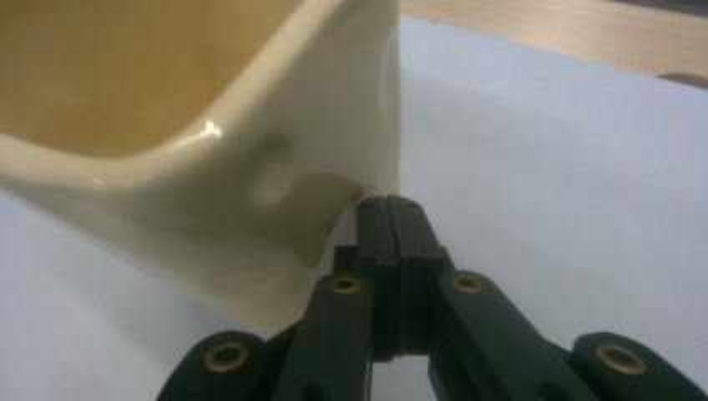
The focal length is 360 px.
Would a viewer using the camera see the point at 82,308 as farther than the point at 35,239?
No

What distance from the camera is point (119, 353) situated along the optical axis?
0.144 meters

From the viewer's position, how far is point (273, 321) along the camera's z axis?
0.132 metres

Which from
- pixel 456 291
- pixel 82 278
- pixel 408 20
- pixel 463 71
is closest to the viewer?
pixel 456 291

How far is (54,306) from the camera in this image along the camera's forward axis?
0.157m

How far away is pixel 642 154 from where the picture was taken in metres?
0.165

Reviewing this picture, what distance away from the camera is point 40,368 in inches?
5.67

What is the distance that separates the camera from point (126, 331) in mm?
148

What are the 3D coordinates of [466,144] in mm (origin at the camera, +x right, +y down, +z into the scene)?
(56, -28, 179)

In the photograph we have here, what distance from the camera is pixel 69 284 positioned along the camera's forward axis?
0.531ft

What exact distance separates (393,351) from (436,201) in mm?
96

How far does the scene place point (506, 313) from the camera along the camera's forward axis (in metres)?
0.063

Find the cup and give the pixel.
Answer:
(252, 159)

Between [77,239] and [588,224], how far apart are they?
23.3 cm

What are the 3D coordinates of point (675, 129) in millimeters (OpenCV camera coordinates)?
(153, -34, 171)

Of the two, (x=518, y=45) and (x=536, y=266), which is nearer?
(x=536, y=266)

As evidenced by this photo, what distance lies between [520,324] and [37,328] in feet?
0.622

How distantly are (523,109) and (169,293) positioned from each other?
0.191 metres
